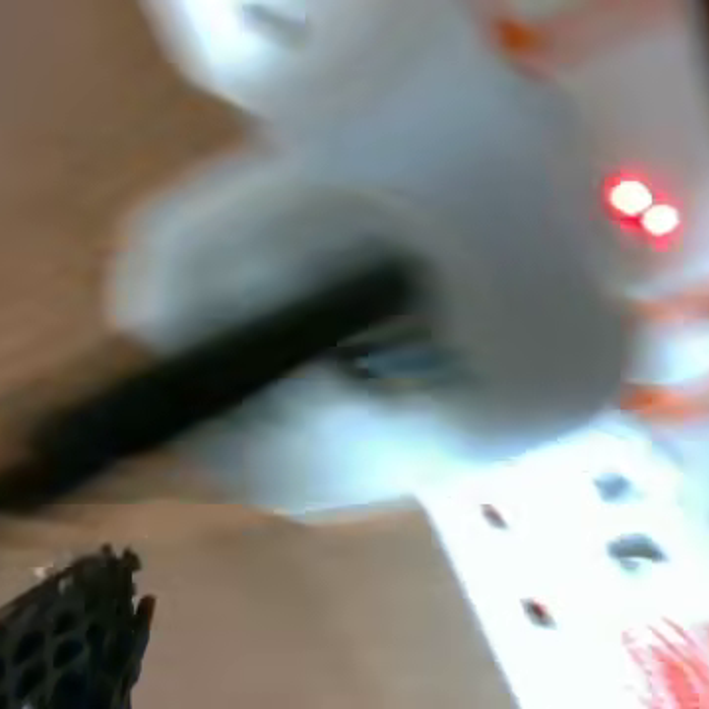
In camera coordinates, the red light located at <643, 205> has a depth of 0.090 m.
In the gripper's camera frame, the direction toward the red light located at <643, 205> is up.
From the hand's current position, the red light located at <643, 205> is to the right.
